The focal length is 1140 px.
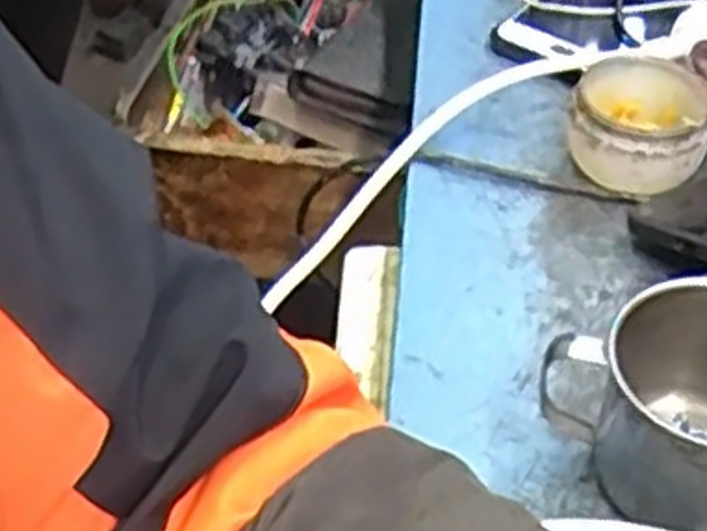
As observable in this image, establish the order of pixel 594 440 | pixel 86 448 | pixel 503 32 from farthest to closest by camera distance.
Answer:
pixel 503 32, pixel 594 440, pixel 86 448

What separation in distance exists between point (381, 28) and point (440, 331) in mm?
325

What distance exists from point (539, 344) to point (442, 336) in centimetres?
3.8

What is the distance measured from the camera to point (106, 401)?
0.901ft

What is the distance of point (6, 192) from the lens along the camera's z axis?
10.29 inches

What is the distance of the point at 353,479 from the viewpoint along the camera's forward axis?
29.5cm

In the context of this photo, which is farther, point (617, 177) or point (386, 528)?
point (617, 177)

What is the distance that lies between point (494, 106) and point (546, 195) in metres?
0.070

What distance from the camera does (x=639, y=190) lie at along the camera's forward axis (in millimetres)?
491

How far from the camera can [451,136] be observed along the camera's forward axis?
0.525 meters

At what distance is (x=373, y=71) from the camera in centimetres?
66.5

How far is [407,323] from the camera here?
445mm

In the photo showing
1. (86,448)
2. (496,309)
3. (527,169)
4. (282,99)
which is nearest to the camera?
(86,448)

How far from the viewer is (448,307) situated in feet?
1.482

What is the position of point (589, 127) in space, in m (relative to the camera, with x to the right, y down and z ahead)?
(0.101, -0.059, 0.482)

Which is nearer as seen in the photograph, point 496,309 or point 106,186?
point 106,186

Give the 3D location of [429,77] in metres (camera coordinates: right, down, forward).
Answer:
(0.039, -0.096, 0.577)

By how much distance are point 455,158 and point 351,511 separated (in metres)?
0.258

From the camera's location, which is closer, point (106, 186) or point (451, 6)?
point (106, 186)

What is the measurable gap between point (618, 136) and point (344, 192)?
0.224 metres

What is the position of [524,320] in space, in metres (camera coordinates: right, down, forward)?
(0.067, 0.022, 0.446)

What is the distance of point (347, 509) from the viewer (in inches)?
11.29

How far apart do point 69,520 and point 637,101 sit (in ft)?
1.069
